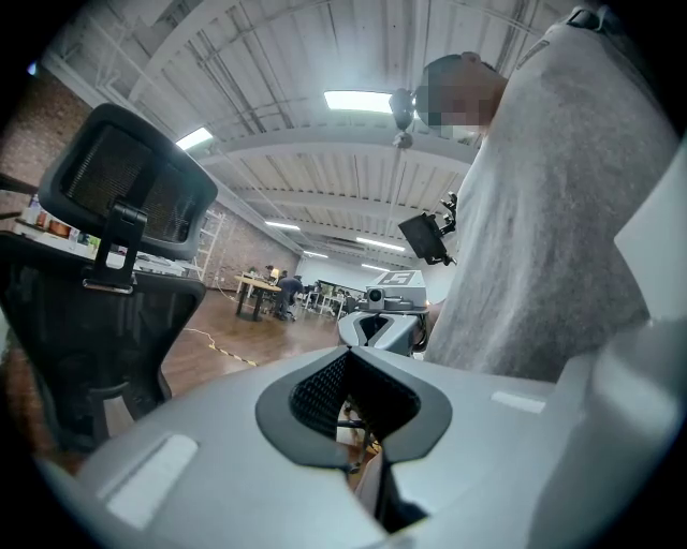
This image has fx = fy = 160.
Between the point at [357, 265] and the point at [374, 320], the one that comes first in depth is the point at [374, 320].
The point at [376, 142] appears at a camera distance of 148 cm.
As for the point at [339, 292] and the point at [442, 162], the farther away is the point at [339, 292].
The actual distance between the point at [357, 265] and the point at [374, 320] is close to 490 cm.
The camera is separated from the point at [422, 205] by 278 cm.
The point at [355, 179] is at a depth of 262 cm.
